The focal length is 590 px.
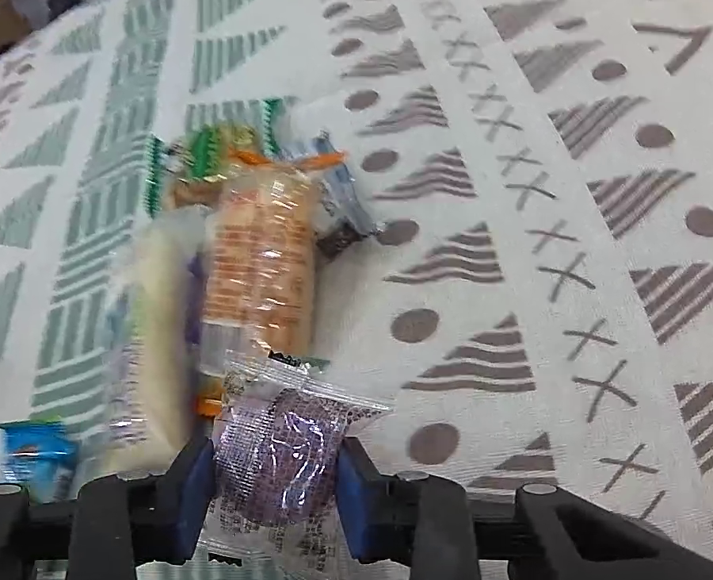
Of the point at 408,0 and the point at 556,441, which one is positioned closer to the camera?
the point at 556,441

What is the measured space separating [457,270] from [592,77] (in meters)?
0.119

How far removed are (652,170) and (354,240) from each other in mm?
125

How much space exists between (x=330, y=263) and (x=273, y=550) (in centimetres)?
13.5

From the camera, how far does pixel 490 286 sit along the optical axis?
0.692ft

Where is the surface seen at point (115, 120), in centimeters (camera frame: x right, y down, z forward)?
(-16.1, -11.7, 36.7)

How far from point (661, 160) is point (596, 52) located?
0.243 feet

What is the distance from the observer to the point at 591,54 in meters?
0.254

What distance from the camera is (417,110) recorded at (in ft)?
0.901

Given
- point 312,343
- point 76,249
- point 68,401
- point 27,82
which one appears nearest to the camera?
point 312,343

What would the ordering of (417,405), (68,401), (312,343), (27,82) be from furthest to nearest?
(27,82) > (68,401) > (312,343) > (417,405)

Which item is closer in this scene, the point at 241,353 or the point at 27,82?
the point at 241,353

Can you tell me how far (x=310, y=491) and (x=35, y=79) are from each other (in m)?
0.516

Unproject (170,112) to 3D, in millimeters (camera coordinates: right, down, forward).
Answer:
(-113, -111, 343)

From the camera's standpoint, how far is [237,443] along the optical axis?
12.2 cm

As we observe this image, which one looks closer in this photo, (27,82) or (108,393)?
(108,393)

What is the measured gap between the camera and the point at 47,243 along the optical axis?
31.4 centimetres

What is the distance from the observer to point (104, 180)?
329mm

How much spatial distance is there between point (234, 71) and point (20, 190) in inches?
6.80

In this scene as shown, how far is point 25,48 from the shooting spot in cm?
52.5

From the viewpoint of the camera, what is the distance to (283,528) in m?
0.121

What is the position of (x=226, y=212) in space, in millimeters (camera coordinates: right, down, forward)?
(-47, -28, 210)

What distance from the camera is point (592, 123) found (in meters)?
0.234
